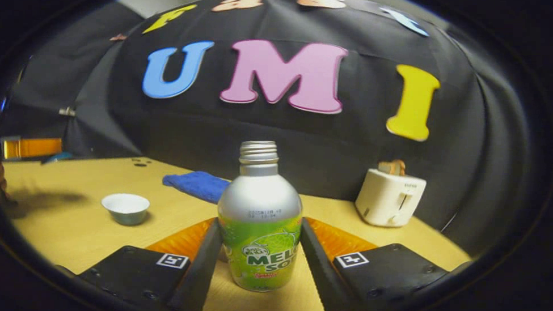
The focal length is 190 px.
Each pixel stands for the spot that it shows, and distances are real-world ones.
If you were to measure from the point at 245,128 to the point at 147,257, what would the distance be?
1.758 ft

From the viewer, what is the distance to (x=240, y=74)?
1.756 feet

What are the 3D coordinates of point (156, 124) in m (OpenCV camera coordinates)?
(-0.498, -0.150, 0.629)

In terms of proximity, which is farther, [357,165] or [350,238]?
[357,165]

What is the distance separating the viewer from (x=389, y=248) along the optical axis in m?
0.078

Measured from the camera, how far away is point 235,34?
50.9 centimetres

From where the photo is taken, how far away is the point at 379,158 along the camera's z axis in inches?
20.38

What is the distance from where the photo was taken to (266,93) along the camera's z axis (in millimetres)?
536

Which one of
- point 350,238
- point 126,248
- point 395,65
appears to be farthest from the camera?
point 395,65

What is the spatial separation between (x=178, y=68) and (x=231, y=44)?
0.764ft

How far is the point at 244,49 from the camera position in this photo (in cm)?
51.4

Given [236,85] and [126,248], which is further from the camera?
[236,85]

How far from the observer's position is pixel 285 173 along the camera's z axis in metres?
0.585

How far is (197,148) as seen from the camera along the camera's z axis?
61.4 cm

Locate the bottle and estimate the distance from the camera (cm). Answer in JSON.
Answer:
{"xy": [260, 218], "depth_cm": 11.4}

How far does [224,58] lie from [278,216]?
62.8 centimetres

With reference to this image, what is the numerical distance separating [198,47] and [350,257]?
0.755 m

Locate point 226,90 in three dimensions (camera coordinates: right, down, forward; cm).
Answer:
(-16.4, -24.9, 55.4)
